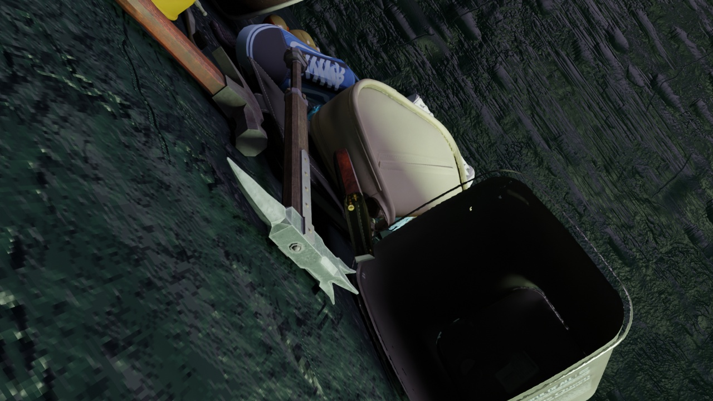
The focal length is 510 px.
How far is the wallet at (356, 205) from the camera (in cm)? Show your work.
Edges: (341, 149), (368, 259)
True span ≈ 11.0 cm
Span in pixels = √((368 - 341)² + (259 - 149)²) = 113 px
Depth = focal length × true span / span in pixels = 510 × 11.0 / 113 = 49.6 cm
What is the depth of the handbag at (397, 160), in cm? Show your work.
Edges: (349, 87), (423, 204)
True span ≈ 18.2 cm
Span in pixels = √((423 - 349)² + (204 - 87)²) = 138 px
Depth = focal length × true span / span in pixels = 510 × 18.2 / 138 = 67.3 cm
